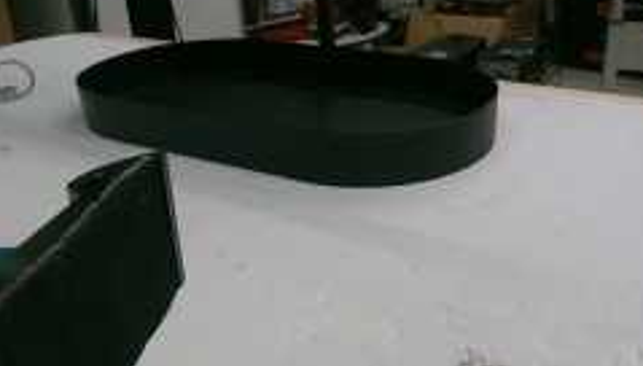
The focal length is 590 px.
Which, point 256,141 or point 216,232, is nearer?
point 216,232

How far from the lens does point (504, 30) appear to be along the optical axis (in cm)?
242.3

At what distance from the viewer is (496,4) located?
108.88 inches

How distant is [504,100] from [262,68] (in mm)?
198

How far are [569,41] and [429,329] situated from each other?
2.863 meters

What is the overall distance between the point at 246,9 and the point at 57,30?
1009 millimetres

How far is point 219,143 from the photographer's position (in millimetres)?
332

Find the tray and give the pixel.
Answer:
(286, 111)

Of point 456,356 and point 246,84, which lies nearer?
point 456,356

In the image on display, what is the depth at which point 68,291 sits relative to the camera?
71 mm

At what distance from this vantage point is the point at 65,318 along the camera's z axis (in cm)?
7.0

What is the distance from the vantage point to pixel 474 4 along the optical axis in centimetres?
283.1

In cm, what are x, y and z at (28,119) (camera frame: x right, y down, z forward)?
(-20.3, -4.5, 43.4)

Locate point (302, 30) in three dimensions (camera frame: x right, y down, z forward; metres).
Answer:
(-0.089, -0.782, 2.999)

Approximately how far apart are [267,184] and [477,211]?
10.9 centimetres

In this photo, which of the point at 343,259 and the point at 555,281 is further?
the point at 343,259

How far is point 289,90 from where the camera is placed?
45.4cm

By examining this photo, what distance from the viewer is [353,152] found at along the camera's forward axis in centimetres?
29.2
